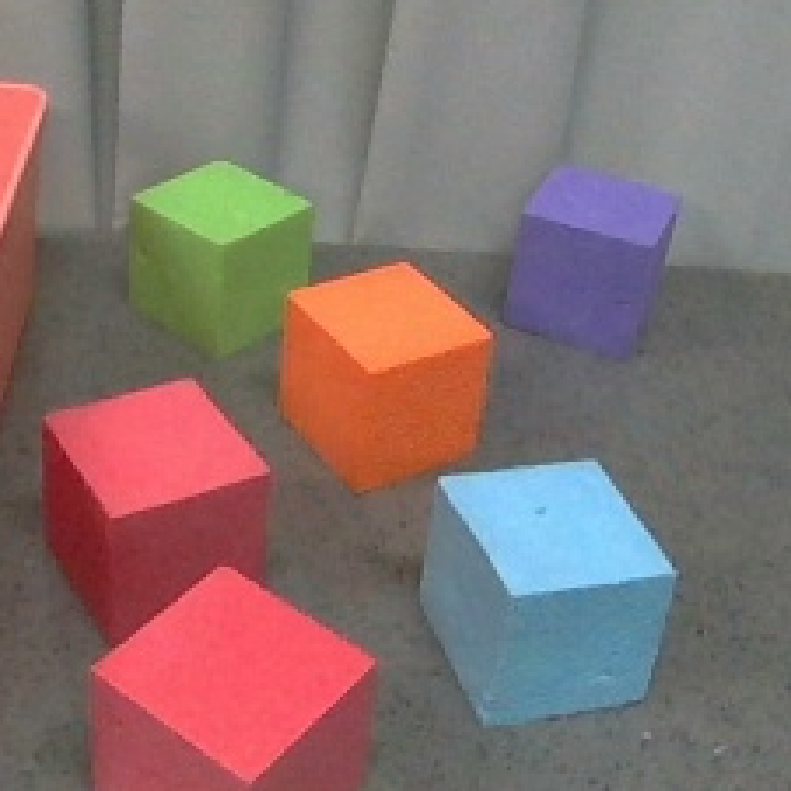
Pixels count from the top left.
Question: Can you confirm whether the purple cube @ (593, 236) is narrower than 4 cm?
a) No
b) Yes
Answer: a

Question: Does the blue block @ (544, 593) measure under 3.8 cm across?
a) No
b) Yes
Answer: a

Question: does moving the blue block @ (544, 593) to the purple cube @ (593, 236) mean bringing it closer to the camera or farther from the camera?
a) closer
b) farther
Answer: b

